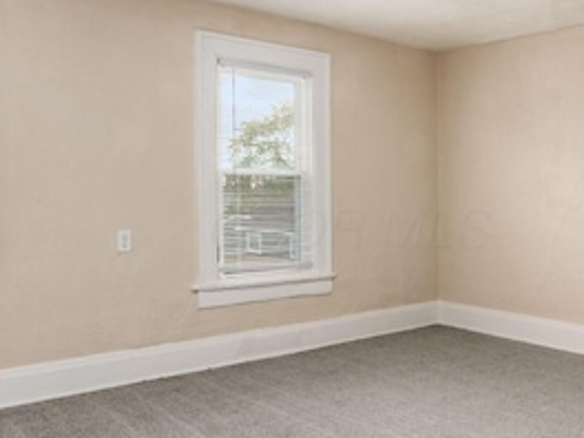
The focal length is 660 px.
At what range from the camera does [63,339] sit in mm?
3790

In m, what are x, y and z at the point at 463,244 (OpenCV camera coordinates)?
(1.44, 0.21, 5.36)

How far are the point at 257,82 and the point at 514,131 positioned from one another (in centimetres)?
198

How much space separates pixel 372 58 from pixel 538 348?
2519mm

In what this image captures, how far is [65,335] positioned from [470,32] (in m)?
3.41

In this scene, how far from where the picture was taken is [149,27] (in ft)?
13.3

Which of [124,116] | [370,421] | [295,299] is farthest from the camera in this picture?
[295,299]

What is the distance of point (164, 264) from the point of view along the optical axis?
4137 mm

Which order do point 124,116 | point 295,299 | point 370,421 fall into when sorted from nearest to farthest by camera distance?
point 370,421, point 124,116, point 295,299

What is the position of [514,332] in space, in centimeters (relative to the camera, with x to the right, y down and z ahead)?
(172, 88, 493)

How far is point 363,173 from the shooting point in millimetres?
5087

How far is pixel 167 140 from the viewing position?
4.13m

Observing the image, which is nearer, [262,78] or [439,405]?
[439,405]

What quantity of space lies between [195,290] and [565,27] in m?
3.13

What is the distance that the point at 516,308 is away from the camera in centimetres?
495

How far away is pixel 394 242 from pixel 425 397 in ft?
6.08

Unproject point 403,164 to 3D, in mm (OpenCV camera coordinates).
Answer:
(928, -441, 5331)

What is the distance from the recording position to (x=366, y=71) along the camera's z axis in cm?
507

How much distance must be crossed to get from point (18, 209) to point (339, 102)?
235cm

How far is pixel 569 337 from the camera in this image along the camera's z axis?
4557 mm

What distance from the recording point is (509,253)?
4992 millimetres

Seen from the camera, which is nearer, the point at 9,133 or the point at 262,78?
the point at 9,133

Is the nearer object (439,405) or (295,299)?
(439,405)
